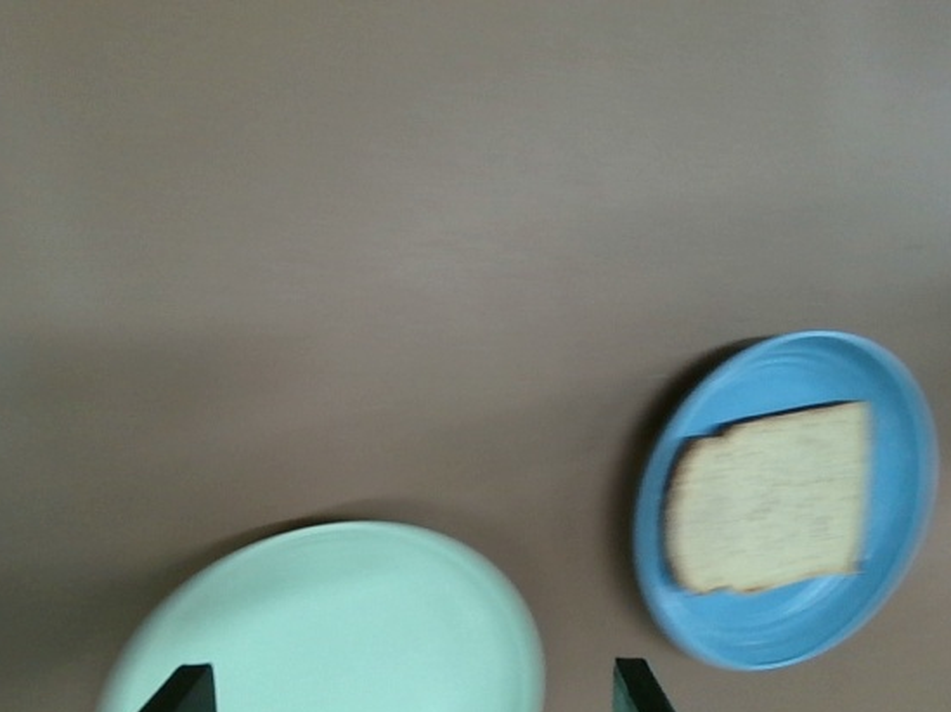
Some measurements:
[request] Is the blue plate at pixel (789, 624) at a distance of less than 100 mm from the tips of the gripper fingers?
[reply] no
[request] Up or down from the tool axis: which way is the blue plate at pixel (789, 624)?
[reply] For pointing at the blue plate at pixel (789, 624), the required vertical shift in the gripper's own frame is down.
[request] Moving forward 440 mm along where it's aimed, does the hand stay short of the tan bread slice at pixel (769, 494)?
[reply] no
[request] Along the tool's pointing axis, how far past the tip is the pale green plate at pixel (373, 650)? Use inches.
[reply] Estimated 6.5 in.
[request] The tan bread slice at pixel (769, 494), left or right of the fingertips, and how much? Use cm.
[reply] Roughly 18.3 cm to the right for the tan bread slice at pixel (769, 494).
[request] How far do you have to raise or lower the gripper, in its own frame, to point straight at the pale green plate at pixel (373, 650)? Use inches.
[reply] The up/down offset of the pale green plate at pixel (373, 650) from the tool axis, in gripper coordinates, is 2.6 in down.
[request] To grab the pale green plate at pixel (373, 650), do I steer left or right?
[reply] The pale green plate at pixel (373, 650)? left.
